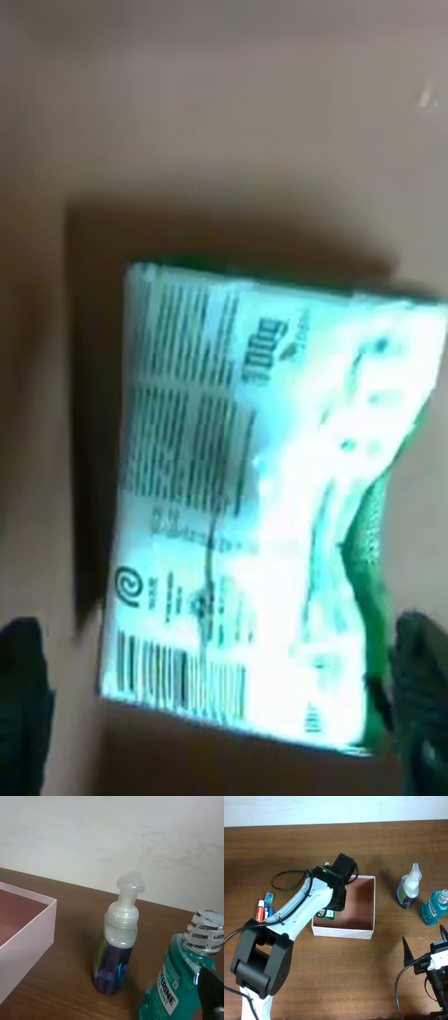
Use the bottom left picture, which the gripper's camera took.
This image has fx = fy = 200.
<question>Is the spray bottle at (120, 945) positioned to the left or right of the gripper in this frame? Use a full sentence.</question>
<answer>Horizontally, the spray bottle at (120, 945) is offset from the gripper to the right.</answer>
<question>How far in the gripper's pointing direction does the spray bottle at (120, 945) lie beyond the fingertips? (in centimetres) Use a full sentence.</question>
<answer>The forward offset of the spray bottle at (120, 945) from the gripper's fingertips along the tool axis is 14 centimetres.</answer>
